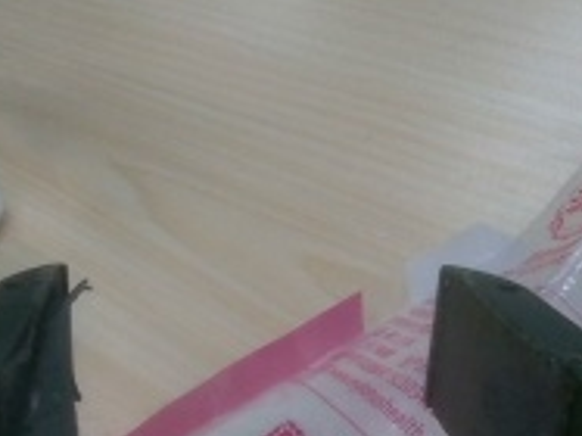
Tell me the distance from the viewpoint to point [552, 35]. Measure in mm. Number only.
326
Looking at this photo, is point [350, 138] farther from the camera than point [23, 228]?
Yes
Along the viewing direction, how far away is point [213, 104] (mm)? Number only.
283
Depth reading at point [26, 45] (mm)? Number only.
321
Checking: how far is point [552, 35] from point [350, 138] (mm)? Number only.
121
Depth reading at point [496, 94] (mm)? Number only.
289
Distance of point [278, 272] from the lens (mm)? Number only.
213
